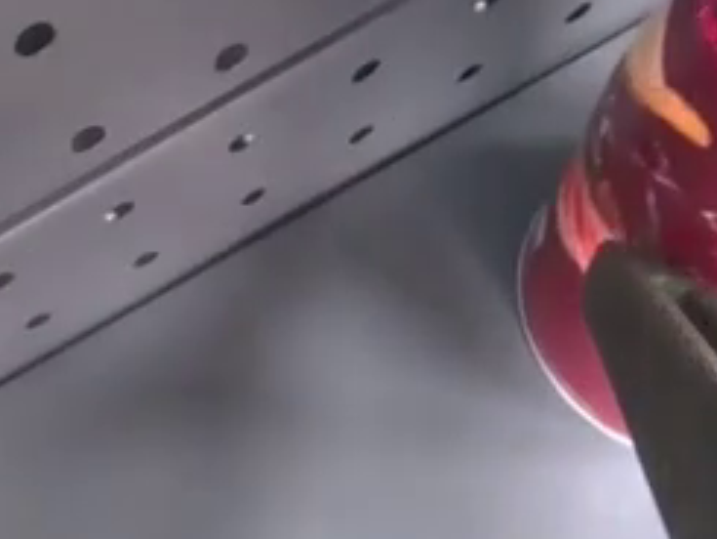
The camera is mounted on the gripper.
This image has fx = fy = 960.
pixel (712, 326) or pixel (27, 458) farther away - Pixel (27, 458).
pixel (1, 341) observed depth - 18.1 centimeters.
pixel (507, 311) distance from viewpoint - 20.4 centimeters.
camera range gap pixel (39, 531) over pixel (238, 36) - 3.6 centimeters.
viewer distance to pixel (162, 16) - 13.4 centimeters.
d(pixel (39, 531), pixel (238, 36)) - 10.6 centimeters.
